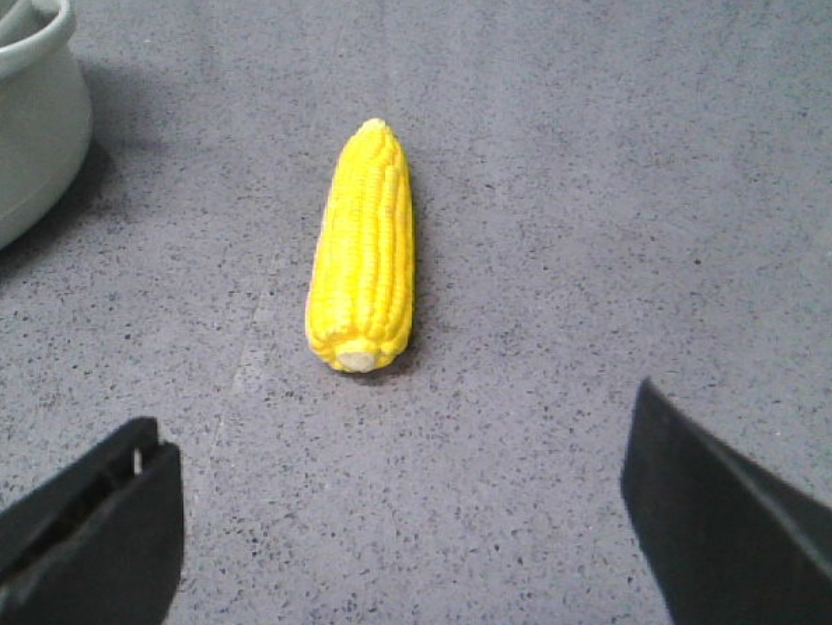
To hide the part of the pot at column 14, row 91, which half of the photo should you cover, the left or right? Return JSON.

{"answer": "left"}

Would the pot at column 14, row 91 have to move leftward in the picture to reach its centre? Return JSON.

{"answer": "no"}

